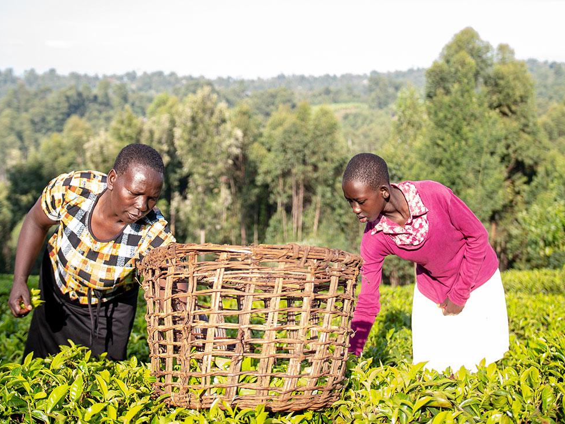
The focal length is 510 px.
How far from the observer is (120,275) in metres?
3.03

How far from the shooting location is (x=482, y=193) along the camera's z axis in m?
22.7

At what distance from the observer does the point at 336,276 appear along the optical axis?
6.59ft

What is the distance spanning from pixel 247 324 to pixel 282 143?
32.5m

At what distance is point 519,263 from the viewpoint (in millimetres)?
24658

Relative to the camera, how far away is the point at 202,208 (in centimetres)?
3210

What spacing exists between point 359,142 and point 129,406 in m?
58.7

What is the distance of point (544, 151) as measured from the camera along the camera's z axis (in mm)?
28507

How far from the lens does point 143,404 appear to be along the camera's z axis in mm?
2028

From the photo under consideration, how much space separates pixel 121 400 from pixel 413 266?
2241 cm

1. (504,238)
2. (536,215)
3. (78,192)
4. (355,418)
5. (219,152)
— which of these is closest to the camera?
(355,418)

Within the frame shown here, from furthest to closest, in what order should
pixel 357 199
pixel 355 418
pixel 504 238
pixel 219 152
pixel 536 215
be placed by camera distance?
pixel 219 152
pixel 504 238
pixel 536 215
pixel 357 199
pixel 355 418

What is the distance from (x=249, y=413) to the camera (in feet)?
6.59

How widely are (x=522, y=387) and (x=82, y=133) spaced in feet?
154

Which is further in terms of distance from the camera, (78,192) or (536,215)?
(536,215)

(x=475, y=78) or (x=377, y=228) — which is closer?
(x=377, y=228)

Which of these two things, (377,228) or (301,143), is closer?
(377,228)

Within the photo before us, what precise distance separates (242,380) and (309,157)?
32.1 meters

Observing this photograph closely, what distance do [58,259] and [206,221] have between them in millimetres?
29189

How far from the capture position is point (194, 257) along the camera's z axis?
1.93 metres

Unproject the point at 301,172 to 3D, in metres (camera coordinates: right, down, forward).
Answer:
(1.26, -2.64, 34.05)

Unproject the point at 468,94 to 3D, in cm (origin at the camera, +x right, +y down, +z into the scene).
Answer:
(822, -517, 2302)

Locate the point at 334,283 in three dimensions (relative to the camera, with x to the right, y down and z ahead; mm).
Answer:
(201, 278, 2012)
